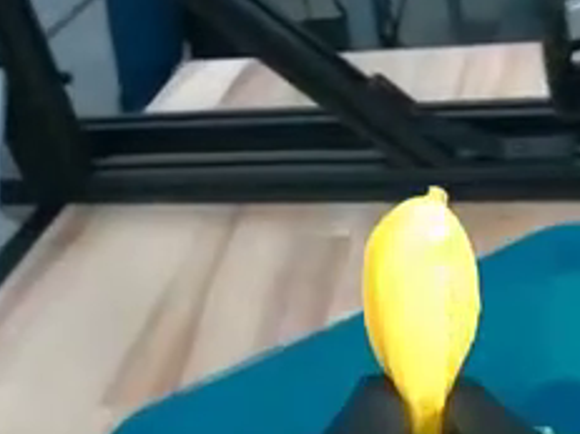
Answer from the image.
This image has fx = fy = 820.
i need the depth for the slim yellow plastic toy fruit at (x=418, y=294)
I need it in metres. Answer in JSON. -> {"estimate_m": 0.098}
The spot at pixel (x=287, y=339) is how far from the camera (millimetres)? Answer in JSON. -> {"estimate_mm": 361}
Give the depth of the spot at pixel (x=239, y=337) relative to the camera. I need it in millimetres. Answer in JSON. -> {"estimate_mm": 369}
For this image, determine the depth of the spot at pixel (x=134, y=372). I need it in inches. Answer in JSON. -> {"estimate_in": 14.4}
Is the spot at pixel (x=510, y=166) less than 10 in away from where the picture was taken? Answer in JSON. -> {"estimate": false}
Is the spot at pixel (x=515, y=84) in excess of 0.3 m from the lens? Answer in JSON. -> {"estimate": true}
